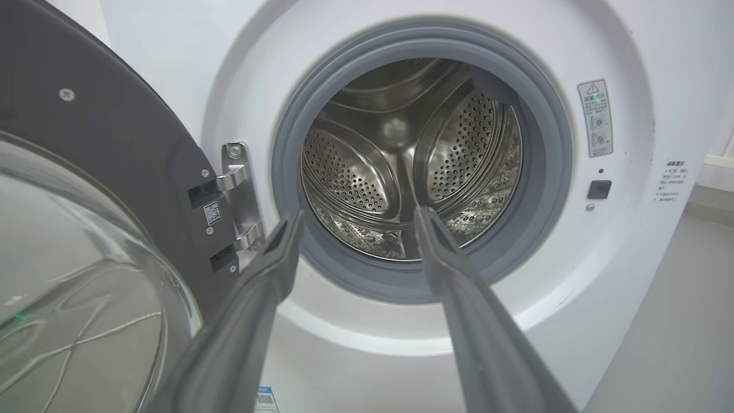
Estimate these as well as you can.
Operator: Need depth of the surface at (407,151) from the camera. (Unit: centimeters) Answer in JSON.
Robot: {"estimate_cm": 70}
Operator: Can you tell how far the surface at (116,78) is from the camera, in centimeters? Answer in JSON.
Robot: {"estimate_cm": 19}
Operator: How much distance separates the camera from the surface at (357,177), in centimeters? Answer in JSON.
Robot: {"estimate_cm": 74}
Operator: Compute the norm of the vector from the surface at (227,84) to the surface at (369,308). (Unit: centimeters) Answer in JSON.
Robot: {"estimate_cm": 34}
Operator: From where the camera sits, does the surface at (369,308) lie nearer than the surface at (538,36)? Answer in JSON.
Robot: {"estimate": false}
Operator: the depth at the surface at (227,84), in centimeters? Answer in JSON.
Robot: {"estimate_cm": 28}
